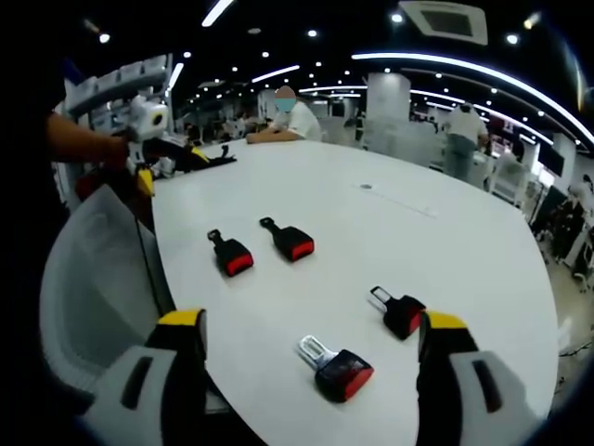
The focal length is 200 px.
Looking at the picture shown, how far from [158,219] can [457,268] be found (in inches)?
29.87

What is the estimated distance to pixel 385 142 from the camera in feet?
4.475

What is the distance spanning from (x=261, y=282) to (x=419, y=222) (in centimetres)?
40.9

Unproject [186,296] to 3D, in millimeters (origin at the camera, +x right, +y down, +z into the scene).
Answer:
(-185, 111, 256)

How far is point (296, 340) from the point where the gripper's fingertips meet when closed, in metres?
0.117

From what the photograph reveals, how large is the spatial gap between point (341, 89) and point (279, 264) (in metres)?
6.371

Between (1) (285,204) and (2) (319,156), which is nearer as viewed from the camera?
(1) (285,204)

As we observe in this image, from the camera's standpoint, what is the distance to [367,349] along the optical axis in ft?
0.644

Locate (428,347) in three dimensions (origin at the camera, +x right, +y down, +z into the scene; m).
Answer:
(0.063, 0.061, 0.069)

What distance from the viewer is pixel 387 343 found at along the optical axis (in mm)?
200

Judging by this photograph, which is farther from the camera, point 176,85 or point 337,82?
point 337,82

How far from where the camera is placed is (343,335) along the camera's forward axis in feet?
0.707

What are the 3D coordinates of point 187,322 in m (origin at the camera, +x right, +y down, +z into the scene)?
(-0.063, 0.053, 0.084)

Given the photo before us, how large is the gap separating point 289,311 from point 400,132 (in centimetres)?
151.0

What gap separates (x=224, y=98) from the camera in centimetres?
476.9

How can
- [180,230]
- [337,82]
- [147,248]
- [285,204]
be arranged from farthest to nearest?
[337,82] > [285,204] > [180,230] > [147,248]

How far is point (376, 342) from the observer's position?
20.4 centimetres

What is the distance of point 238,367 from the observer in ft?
0.576

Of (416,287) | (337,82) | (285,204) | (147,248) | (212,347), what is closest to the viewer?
(212,347)

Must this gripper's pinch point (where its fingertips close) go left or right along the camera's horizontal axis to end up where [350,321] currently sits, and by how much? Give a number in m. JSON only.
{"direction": "right", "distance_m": 0.059}

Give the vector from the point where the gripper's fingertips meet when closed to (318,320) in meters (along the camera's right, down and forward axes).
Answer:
(0.017, 0.062, 0.112)

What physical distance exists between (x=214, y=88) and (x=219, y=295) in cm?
654.5

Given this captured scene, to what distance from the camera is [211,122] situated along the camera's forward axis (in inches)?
187.69

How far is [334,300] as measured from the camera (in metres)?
0.264

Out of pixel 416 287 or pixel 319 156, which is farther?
pixel 319 156

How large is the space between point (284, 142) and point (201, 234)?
1241 millimetres

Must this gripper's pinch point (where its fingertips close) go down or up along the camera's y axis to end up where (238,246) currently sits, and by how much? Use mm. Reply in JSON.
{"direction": "up", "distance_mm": 28}
